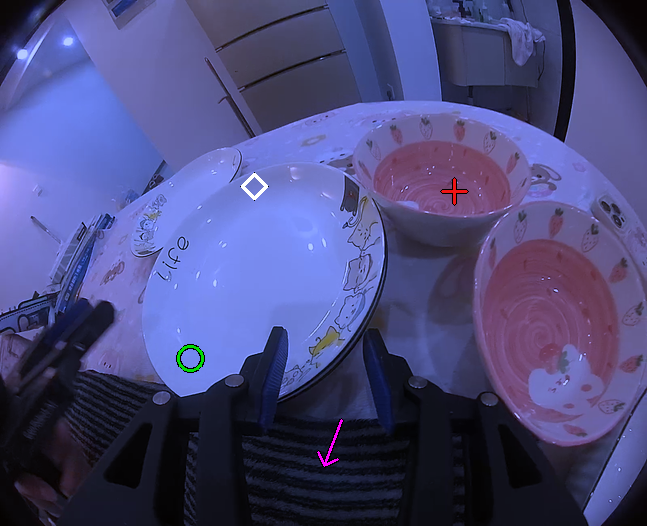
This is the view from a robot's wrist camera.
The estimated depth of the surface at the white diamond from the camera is 8.5 inches.
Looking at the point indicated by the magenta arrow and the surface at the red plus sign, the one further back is the surface at the red plus sign.
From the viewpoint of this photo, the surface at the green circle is 6.1 inches away.
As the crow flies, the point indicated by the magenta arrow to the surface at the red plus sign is 8.0 inches.
